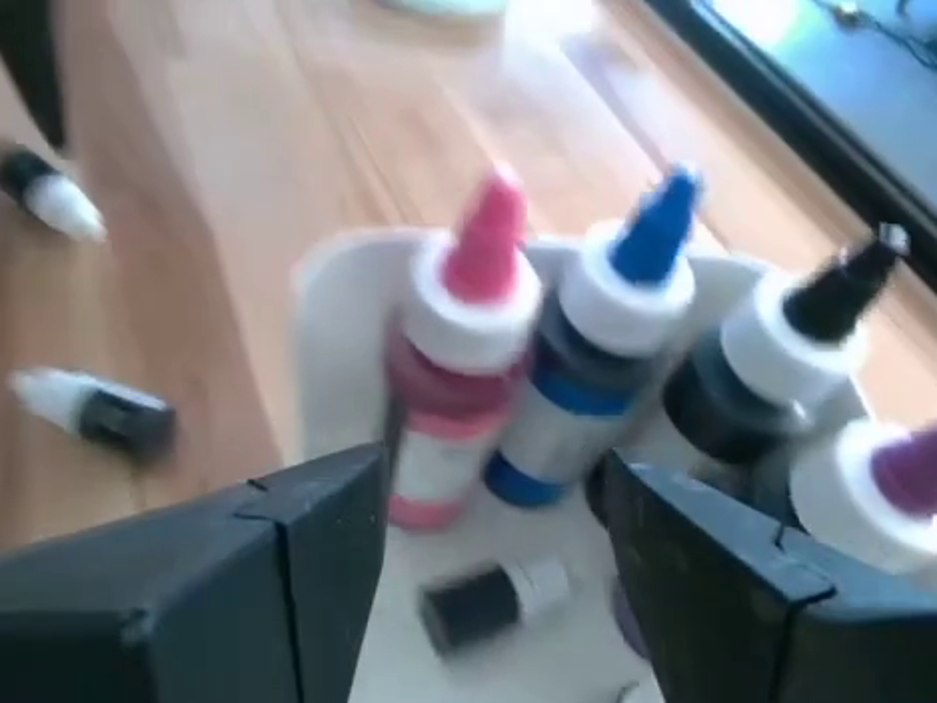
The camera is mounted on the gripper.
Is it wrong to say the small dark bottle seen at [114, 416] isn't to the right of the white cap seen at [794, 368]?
no
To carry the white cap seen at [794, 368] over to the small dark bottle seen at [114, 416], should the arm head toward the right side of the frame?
no
